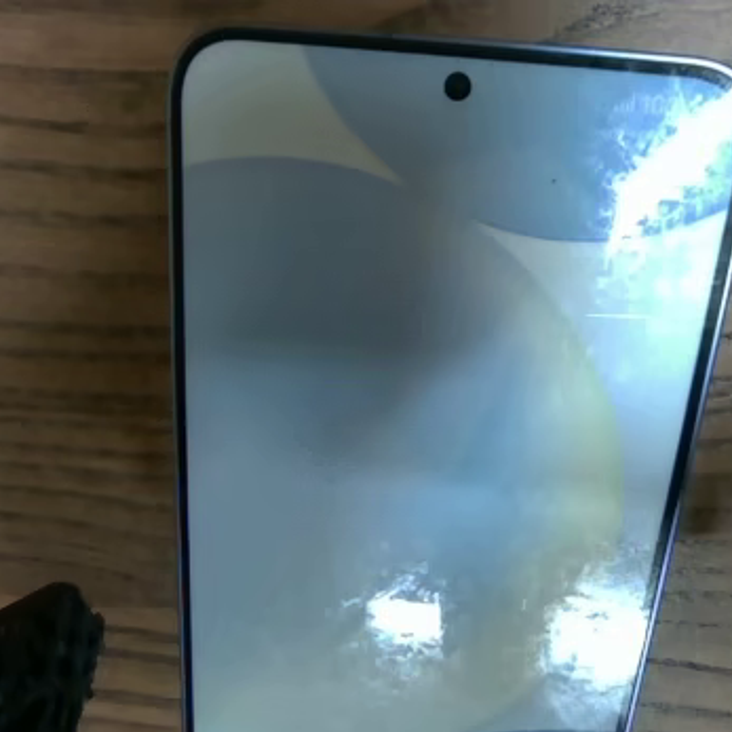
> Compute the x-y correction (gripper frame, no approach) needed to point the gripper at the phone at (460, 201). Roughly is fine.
Shift 1 cm to the right and 5 cm up.
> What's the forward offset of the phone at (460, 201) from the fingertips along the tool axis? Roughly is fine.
It's 2 cm.
